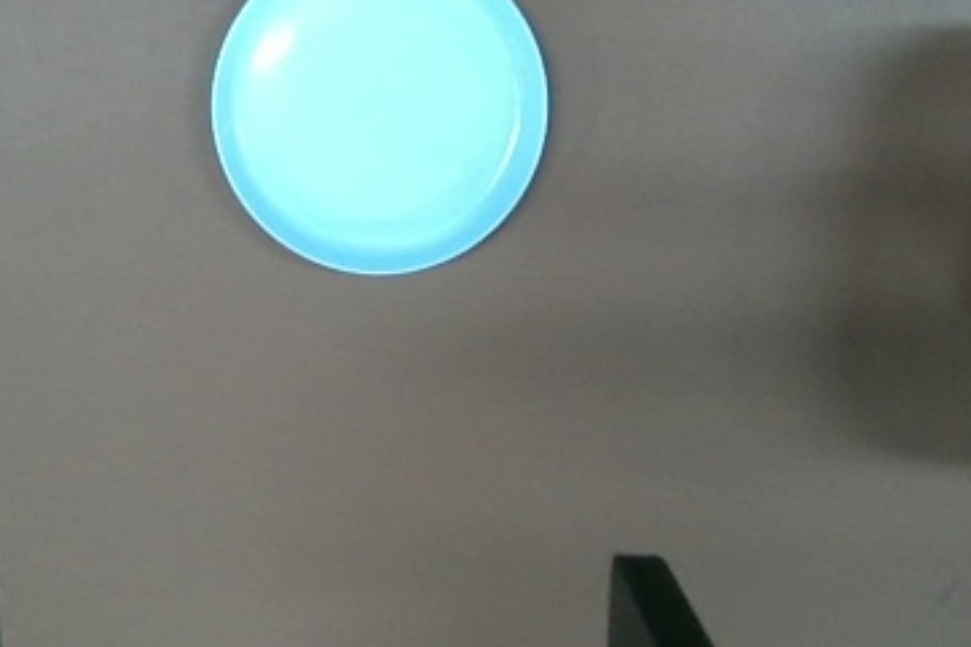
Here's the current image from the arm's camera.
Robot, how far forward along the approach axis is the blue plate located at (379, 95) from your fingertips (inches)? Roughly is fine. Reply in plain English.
Along the tool axis, the blue plate located at (379, 95) sits beyond the tool tip by 17 in.

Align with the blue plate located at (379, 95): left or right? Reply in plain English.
The lateral correction needed for the blue plate located at (379, 95) is to the right.

